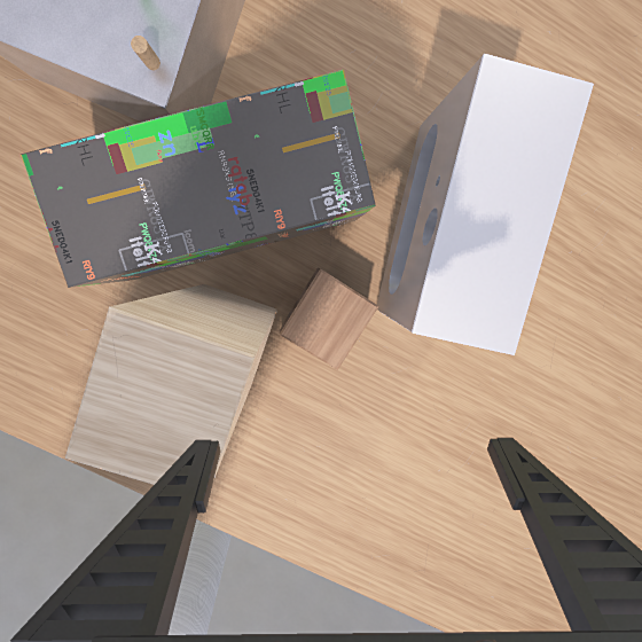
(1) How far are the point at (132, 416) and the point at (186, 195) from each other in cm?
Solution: Around 10.8 cm.
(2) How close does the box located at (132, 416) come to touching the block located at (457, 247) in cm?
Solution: Around 6.9 cm.
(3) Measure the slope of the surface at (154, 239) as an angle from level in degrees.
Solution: Around 0 deg.
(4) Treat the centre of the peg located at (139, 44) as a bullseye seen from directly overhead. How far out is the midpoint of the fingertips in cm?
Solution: Around 17.3 cm.
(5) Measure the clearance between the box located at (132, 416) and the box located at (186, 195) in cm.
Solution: Around 1.5 cm.
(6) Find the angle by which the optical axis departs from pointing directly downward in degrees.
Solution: Around 9 deg.
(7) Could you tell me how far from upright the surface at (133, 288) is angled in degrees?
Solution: Around 90 deg.
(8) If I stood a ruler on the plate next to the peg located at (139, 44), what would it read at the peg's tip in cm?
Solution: Around 1.7 cm.
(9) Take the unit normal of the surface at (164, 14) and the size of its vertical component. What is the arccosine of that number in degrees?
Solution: Around 0 deg.
